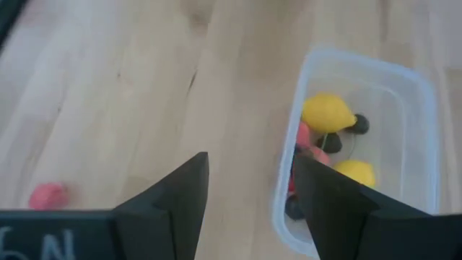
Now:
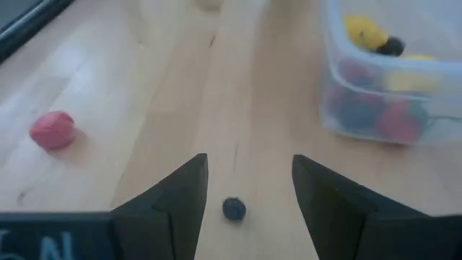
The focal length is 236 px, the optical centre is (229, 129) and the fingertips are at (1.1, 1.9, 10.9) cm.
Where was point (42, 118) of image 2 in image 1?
[37, 190]
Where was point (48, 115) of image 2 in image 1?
[42, 189]
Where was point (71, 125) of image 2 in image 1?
[63, 194]
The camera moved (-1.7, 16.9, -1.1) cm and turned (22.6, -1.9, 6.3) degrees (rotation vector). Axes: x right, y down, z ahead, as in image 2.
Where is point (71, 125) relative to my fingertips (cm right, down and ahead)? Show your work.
Same point in image 1: (63, 194)
Lens distortion: small
With the camera's turn undone = (63, 194) rotated by (-22.6, 1.9, -6.3) degrees = (52, 333)
Parallax in y = 333 - 125 = 208 px
Pixels from centre = 333 - 129 = 204 px
Depth = (focal length * move down - pixels from centre * move ahead) / parallax = (236 * 16.9 - 204 * (-1.1)) / 208 = (3988.4 - (-224.4)) / 208 = 4212.8 / 208 = 20.3 cm
Right of the camera: about -13.8 cm
Down from the camera: about -0.4 cm
Offset = (right, down, depth) - fingertips = (-13.8, -0.4, 20.3) - (1.1, 1.9, 10.9) = (-14.9, -2.3, 9.4) cm
Would the fingertips close on that exact spot? no
